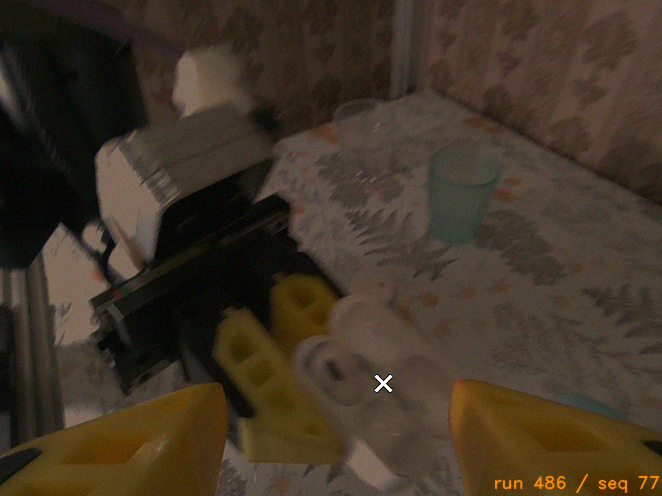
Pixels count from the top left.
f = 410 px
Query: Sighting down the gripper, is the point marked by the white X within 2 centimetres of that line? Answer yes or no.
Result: No.
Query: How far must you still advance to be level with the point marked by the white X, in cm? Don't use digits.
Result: Four centimetres.
